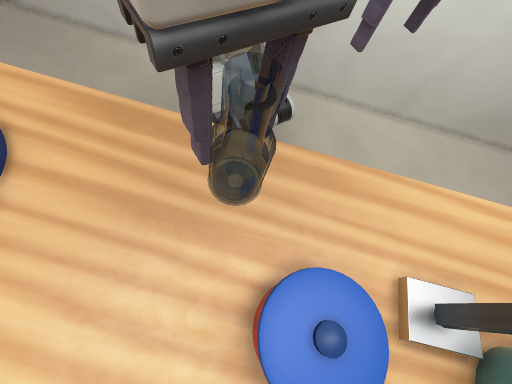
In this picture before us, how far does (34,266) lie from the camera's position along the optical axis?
0.424 meters

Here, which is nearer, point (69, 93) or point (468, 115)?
point (69, 93)

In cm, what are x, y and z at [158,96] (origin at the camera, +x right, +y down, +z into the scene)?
(-57.9, -56.7, 152.1)

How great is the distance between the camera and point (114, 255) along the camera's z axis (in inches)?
17.71

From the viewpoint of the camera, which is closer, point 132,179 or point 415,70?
point 132,179

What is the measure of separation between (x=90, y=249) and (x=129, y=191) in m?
0.122

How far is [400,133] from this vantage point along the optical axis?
1703 mm

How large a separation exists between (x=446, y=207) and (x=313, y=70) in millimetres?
1265

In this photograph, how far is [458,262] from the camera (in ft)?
1.797

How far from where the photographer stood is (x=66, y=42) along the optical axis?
5.180 feet

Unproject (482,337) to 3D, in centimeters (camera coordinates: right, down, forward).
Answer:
(43.4, 27.9, 49.1)

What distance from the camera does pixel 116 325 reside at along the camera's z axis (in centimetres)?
40.9

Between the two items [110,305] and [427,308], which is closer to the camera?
[110,305]

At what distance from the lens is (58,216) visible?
46.2 centimetres

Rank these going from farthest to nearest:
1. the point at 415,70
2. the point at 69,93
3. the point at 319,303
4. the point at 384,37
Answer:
the point at 415,70
the point at 384,37
the point at 69,93
the point at 319,303

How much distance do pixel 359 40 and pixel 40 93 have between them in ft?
2.137

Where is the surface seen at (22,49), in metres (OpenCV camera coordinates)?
(-1.373, -0.838, 1.507)

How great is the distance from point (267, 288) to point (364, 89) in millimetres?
1572

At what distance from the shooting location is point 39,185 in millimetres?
478

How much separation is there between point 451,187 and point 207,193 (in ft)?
5.525

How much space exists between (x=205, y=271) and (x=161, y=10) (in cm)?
42.5

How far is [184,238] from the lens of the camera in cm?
48.0

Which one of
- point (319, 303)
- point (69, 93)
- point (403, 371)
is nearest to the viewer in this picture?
point (319, 303)
